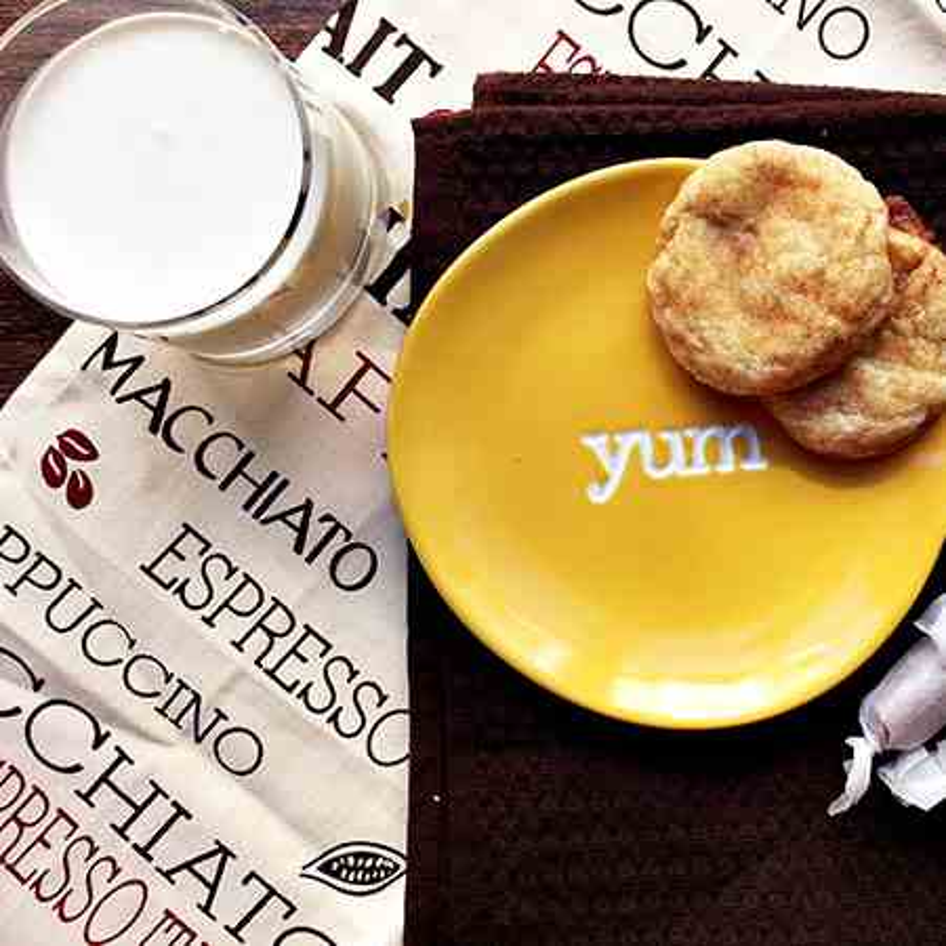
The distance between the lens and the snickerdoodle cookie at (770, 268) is 53 cm.
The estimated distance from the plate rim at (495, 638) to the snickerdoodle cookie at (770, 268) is 13 cm.
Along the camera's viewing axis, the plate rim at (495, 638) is 56 cm out.
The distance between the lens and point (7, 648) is 59 cm.
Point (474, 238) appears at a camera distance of 56 cm.
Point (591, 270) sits 56 cm from the camera.
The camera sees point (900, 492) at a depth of 55 cm.
